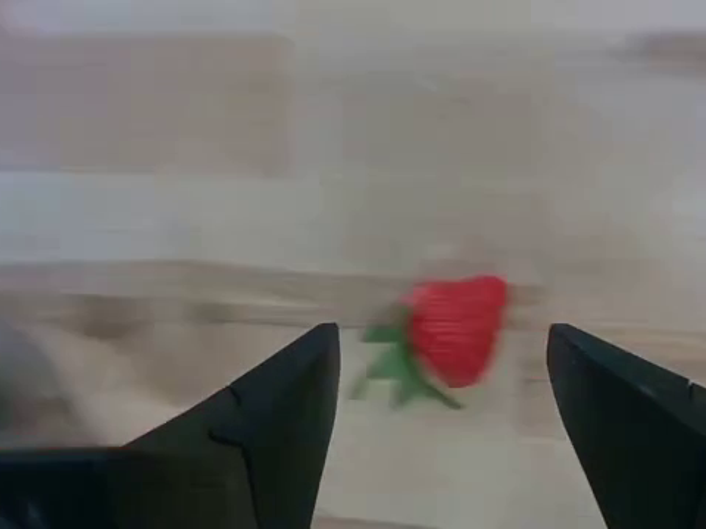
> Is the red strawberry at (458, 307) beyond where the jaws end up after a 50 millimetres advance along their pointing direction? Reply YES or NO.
NO
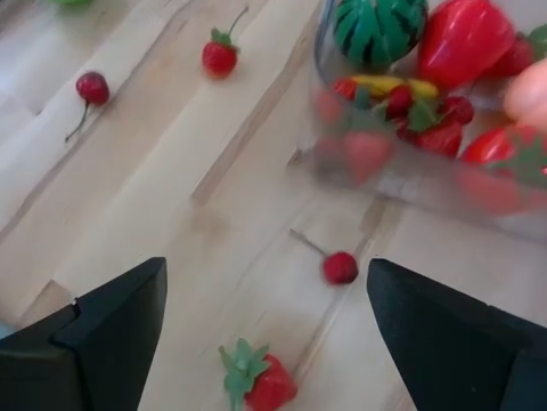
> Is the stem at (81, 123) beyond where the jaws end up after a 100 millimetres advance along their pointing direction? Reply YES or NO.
YES
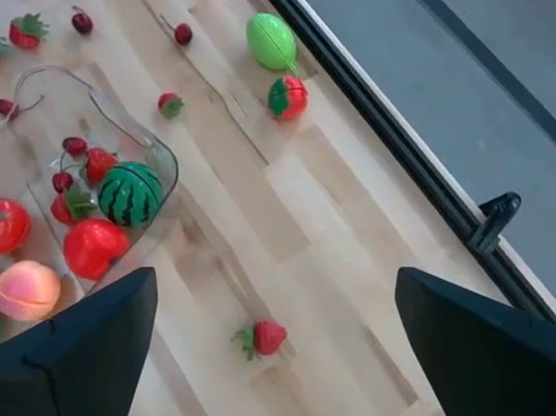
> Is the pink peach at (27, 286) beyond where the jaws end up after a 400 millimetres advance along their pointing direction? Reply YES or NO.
NO
